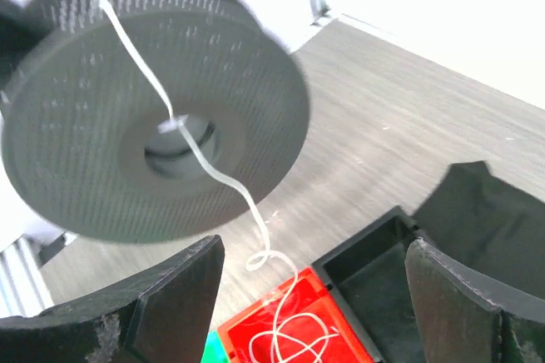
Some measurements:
With respect to the gripper tips, the lateral displacement of the perforated spool disc at x=82, y=107 is 5 in left.
For the fingertips to be even with the perforated spool disc at x=82, y=107, the arm must advance 3 in.
